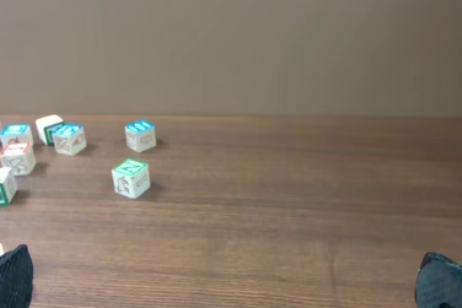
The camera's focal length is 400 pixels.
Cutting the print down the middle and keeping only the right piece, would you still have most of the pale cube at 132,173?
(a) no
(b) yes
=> (a) no
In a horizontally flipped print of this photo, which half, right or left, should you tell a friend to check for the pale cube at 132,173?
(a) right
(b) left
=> (a) right
